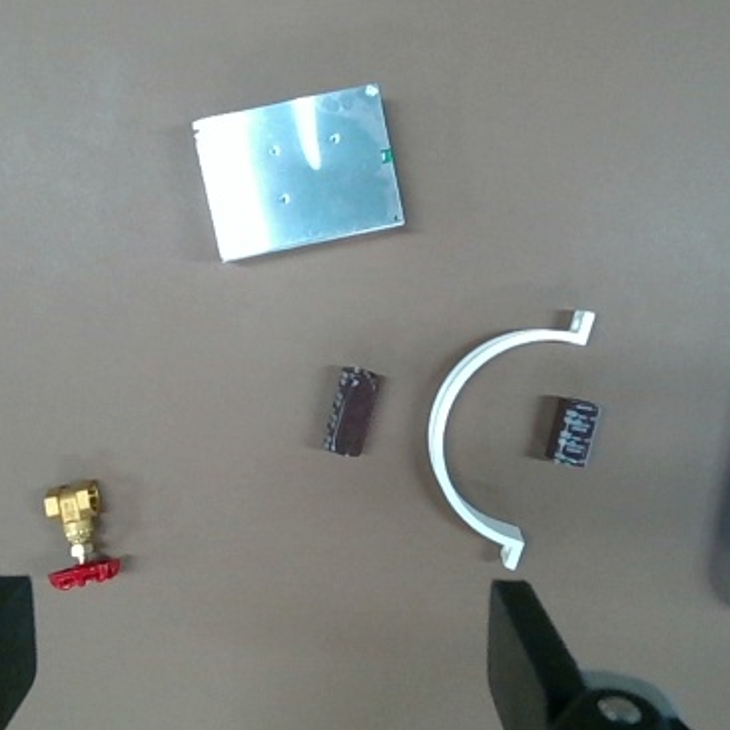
[request] Figure out whether the black marked capacitor at (571, 431) lies left or right of the hand.
Options: right | left
[reply] right
[request] Along the line the hand is pointing, how far ahead of the fingertips does the black marked capacitor at (571, 431) lie?
Options: 201 millimeters | 395 millimeters
[reply] 395 millimeters
